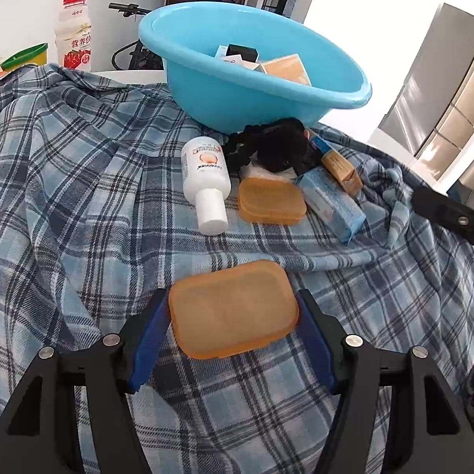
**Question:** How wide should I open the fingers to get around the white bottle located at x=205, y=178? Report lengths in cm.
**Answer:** approximately 3.8 centimetres

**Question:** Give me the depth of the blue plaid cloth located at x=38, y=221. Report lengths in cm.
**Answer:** approximately 12.8 centimetres

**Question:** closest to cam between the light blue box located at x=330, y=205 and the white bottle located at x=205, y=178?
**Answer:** the white bottle

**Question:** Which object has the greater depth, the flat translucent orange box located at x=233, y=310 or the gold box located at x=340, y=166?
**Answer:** the gold box

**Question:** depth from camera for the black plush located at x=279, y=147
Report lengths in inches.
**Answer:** approximately 8.0 inches

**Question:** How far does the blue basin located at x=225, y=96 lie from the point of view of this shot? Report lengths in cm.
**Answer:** approximately 20.5 centimetres

